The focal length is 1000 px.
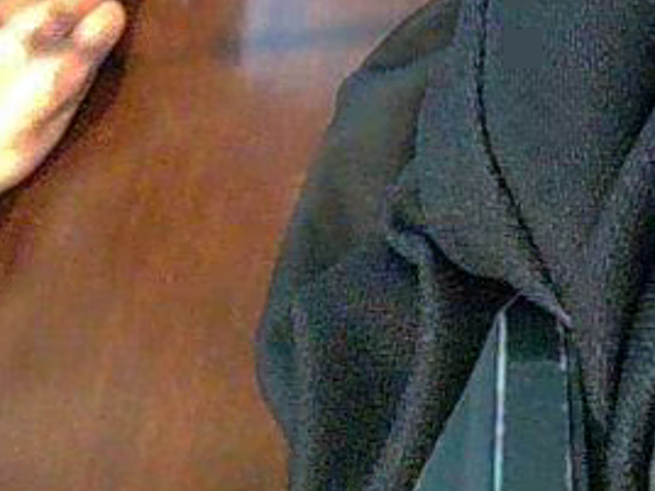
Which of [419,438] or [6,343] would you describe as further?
[6,343]

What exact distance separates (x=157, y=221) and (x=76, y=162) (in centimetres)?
6.1

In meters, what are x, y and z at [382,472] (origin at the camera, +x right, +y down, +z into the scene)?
(0.006, 0.022, 0.097)

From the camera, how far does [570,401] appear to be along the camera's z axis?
7.4 centimetres

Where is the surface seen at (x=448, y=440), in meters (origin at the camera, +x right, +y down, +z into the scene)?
(0.009, 0.014, 0.074)

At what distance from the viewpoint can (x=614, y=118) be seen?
8.5cm

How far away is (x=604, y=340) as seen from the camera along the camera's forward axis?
0.246ft

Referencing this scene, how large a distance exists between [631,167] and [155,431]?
27.5 centimetres

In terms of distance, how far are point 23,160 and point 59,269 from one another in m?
0.047

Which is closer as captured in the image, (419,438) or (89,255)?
(419,438)

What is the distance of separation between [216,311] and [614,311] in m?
0.258

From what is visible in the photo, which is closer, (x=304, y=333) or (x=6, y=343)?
(x=304, y=333)

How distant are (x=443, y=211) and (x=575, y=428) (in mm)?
32

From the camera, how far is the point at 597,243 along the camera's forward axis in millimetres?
78

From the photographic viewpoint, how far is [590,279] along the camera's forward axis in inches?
3.05

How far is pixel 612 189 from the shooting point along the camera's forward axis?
0.266ft

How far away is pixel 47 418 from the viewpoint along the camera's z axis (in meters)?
0.377

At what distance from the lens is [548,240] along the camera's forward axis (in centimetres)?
8.3

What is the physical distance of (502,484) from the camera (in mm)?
68

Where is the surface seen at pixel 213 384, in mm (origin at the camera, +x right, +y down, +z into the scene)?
(-33, 42, 321)

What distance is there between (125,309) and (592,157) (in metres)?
0.292
